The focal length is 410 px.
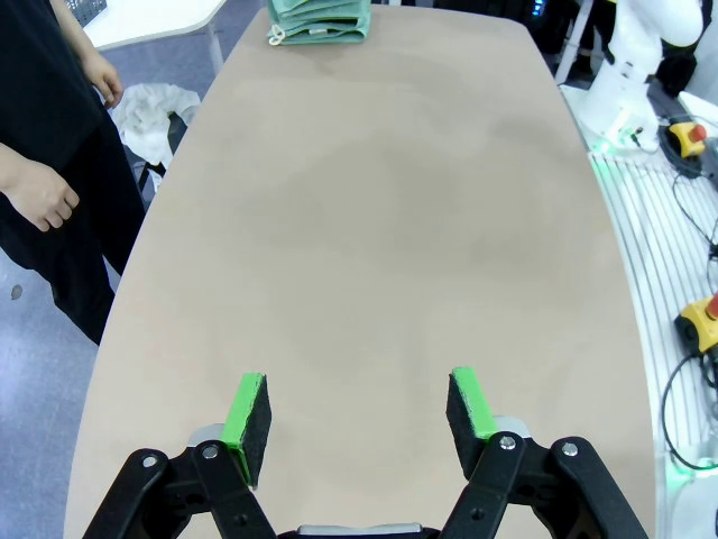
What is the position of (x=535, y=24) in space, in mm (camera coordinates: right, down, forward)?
(1012, -1434, 1843)

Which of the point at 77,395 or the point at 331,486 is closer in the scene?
the point at 331,486

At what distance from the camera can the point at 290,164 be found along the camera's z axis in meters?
0.503

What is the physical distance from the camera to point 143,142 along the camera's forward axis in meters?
1.197

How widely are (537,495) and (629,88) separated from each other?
33.50 inches

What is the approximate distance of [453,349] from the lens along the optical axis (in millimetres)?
381

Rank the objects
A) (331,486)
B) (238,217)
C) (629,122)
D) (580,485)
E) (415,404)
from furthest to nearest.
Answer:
(629,122)
(238,217)
(415,404)
(331,486)
(580,485)

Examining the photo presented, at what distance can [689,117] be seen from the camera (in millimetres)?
789

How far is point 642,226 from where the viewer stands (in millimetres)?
637

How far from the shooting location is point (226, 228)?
0.453 metres

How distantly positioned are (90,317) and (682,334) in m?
1.177

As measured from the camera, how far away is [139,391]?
1.166ft

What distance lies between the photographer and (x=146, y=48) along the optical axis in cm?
236.6

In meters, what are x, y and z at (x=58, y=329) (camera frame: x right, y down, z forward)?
(-1.199, 0.211, 1.320)

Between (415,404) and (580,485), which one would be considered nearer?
(580,485)

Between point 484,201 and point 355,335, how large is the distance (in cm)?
23.1

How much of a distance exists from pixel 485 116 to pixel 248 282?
417mm
